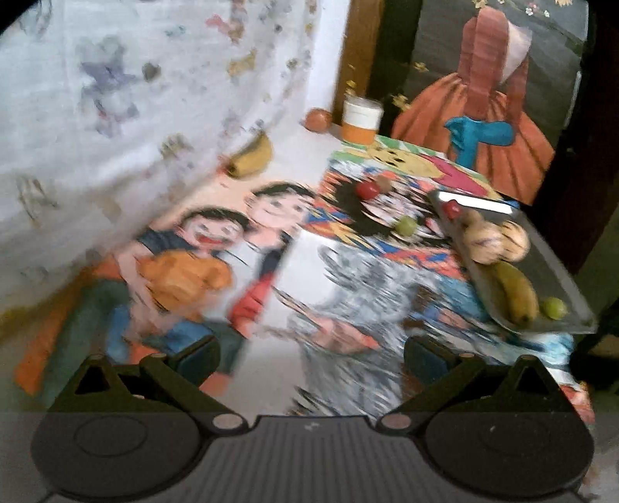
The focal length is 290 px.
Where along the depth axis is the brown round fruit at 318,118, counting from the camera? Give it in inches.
About 24.4 inches

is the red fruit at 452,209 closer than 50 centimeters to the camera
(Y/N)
Y

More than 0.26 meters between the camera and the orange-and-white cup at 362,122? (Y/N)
Y

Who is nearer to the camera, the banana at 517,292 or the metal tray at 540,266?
The banana

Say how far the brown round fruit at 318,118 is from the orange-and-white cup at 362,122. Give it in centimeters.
About 10.7 centimeters

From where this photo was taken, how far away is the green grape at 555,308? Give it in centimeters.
About 23.5 centimeters

